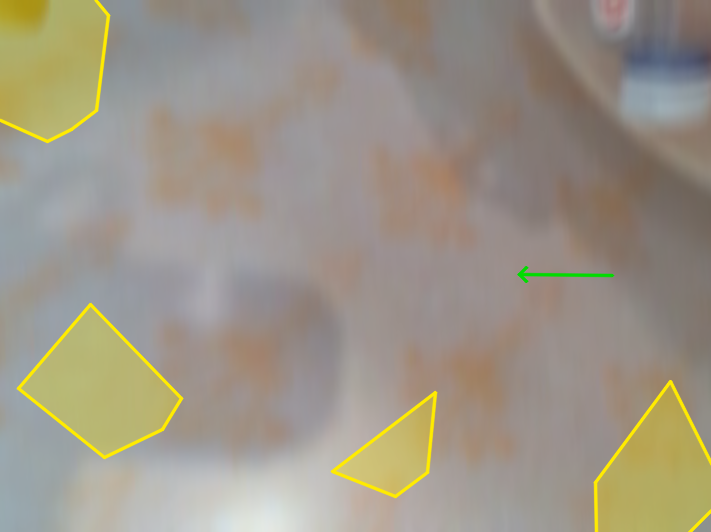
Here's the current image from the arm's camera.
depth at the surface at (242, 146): 30.7 cm
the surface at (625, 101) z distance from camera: 25.4 cm
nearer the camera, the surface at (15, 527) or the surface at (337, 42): The surface at (15, 527)
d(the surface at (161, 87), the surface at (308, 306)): 11.4 cm
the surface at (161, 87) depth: 30.7 cm
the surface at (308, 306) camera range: 28.7 cm
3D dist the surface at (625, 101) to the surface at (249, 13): 17.8 cm
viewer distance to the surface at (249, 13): 33.4 cm
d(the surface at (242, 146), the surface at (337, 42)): 7.7 cm
